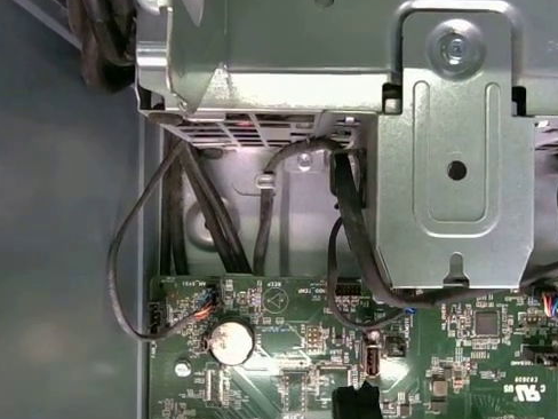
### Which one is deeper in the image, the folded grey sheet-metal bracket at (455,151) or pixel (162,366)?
Pixel (162,366)

